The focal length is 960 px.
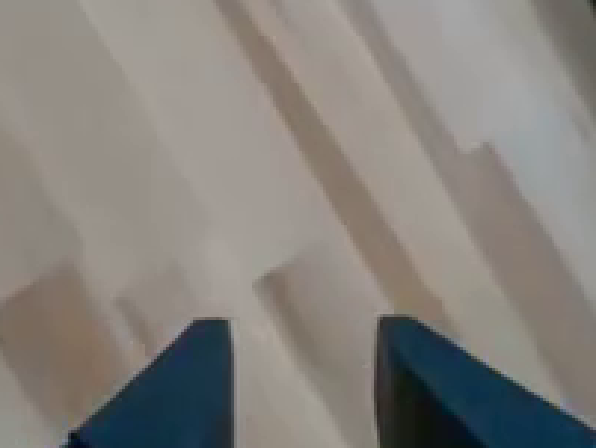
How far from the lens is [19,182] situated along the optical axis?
1.102 ft

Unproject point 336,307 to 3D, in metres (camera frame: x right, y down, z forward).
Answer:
(0.014, 0.032, 0.374)

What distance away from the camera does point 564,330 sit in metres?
0.405

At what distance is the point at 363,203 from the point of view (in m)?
0.377

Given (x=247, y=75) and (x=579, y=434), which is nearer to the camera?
(x=579, y=434)

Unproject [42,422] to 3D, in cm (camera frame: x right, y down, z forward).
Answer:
(-9.2, 7.1, 34.1)

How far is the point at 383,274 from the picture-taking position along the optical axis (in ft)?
1.247

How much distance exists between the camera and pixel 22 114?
13.22 inches

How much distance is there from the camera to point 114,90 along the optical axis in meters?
0.346

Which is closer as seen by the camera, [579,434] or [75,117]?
[579,434]

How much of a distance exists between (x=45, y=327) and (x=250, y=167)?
96 mm

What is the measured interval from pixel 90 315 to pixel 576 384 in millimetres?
202

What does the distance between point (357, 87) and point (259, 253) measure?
0.246 feet

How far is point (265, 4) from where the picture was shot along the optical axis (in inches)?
14.27

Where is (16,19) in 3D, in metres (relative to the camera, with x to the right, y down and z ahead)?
(-0.101, -0.073, 0.334)

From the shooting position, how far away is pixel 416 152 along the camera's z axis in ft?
1.257

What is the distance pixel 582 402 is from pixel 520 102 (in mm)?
126

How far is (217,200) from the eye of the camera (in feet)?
1.177

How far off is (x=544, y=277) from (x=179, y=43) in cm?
17.6

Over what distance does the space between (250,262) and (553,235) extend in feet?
0.422
